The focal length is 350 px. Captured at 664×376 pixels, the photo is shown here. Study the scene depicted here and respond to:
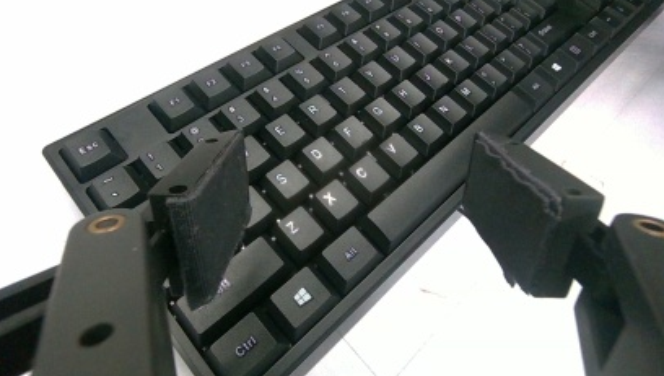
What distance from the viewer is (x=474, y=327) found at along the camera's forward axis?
0.464 feet

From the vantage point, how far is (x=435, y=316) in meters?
0.14

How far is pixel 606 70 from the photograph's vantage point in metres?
0.23

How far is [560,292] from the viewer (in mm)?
78

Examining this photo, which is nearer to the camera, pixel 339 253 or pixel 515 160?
pixel 515 160

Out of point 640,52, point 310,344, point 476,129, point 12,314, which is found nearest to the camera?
point 12,314

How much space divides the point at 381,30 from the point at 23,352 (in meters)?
0.19

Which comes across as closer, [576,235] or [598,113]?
[576,235]

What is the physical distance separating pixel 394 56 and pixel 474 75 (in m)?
0.04

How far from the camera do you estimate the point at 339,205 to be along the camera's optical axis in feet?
0.46

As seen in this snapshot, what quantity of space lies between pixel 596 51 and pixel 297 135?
193mm

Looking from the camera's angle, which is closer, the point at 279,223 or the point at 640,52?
the point at 279,223

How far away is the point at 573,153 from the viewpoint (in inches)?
7.61

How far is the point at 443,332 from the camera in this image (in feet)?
0.46

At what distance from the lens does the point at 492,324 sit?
5.62 inches

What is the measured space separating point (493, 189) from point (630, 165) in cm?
16.4

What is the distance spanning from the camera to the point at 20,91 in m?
0.17

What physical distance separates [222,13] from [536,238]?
0.698 ft

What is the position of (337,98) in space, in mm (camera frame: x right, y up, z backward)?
(3, 42, -164)

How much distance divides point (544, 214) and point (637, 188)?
0.539ft

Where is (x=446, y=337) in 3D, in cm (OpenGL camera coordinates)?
(4.5, -5.9, -13.8)

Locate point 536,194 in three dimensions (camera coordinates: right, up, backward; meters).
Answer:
(0.044, -0.001, -0.075)

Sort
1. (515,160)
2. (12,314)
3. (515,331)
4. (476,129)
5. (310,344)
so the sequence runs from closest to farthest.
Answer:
(12,314)
(515,160)
(310,344)
(515,331)
(476,129)
